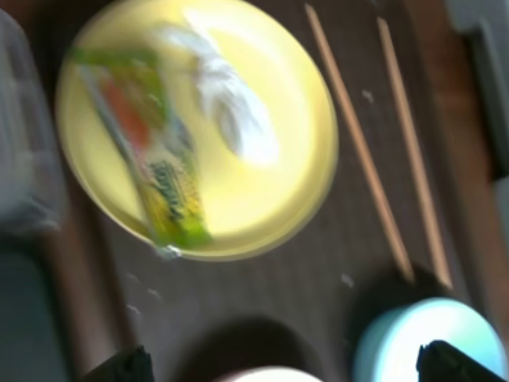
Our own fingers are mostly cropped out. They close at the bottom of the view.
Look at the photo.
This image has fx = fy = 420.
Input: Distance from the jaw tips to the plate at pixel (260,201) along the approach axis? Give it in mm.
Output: 208 millimetres
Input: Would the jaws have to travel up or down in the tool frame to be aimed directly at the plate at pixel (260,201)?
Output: Down
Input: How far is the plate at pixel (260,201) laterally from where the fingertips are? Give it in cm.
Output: Left 1.6 centimetres
